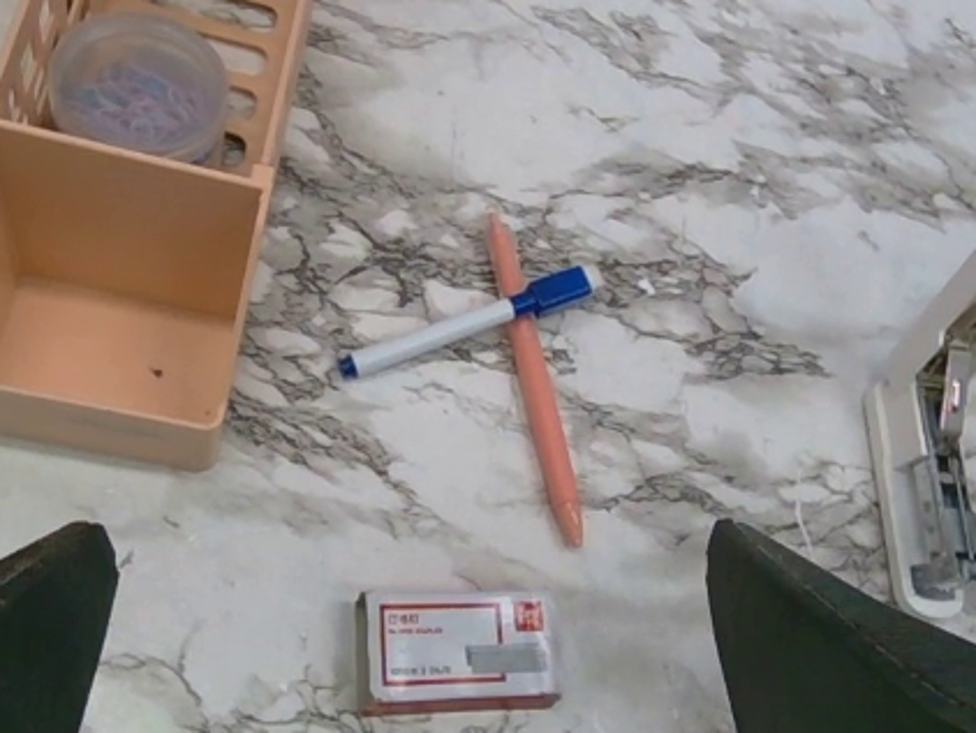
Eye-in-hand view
Camera distance of the orange pen? Roughly is fine.
39 cm
how long is the box actually, not in the image
Roughly is fine.
6 cm
How wide is the box where the fingers would close on it? Roughly is fine.
4 cm
Is the stapler farther from the camera than the box, or is it the other way around?
the stapler
What's the camera depth reading for the blue-capped marker? Roughly is fine.
39 cm
